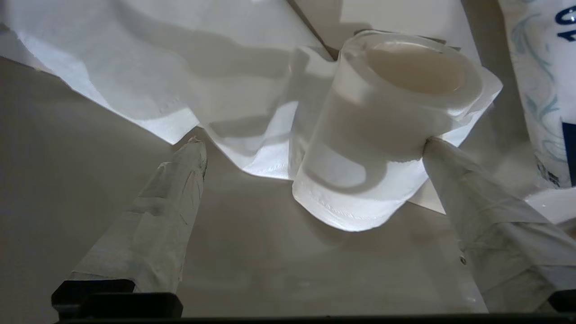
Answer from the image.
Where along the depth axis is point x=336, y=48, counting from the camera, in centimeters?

I'd estimate 14.4 centimeters.

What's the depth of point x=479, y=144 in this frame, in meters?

Roughly 0.188 meters.

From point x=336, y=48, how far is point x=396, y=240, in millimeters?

About 142 millimeters.

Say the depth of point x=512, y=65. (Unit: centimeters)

About 14.1 centimeters from the camera.

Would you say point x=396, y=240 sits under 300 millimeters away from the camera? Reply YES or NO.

YES

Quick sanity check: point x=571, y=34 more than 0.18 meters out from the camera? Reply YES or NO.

NO

